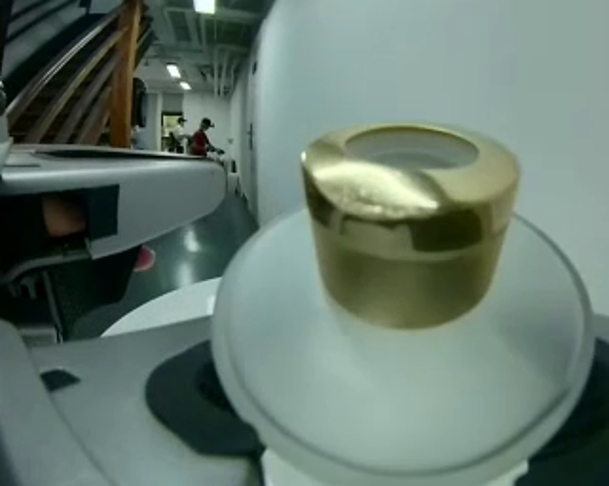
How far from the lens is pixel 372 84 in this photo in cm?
66.4

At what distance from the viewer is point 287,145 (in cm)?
160.7

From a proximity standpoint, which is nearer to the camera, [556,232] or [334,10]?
[556,232]

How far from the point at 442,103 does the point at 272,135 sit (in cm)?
170.7

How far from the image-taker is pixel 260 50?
239.2 centimetres

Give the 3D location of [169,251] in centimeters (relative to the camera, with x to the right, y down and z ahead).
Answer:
(-120.4, 11.1, 269.0)

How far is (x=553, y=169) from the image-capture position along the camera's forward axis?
271 mm

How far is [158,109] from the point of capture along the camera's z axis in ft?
14.302

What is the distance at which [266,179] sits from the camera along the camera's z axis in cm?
234.2

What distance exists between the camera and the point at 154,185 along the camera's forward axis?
120mm

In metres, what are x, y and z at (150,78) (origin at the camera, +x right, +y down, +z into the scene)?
(-2.523, -2.287, 3.970)

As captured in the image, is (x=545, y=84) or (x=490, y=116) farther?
(x=490, y=116)

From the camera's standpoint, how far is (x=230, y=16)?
8.106 ft

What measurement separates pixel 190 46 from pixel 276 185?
9.399ft

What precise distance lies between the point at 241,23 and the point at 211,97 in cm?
168.8

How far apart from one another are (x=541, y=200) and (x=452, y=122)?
0.715 feet

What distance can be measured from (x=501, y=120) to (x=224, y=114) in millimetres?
4679

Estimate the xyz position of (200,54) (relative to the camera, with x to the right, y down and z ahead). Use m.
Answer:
(-1.608, -2.440, 3.502)

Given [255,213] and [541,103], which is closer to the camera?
[541,103]

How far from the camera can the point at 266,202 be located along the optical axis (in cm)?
240.4

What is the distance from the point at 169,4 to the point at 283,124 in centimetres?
239.0

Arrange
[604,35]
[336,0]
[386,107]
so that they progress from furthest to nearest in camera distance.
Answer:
[336,0], [386,107], [604,35]

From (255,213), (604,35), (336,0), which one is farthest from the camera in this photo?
(255,213)
